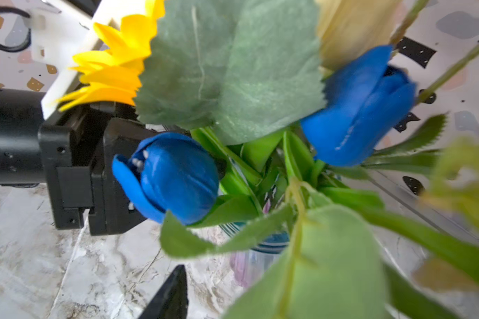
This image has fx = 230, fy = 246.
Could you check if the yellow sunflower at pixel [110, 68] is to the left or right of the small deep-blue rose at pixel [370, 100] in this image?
Left.
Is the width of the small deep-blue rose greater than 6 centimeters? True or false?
False.
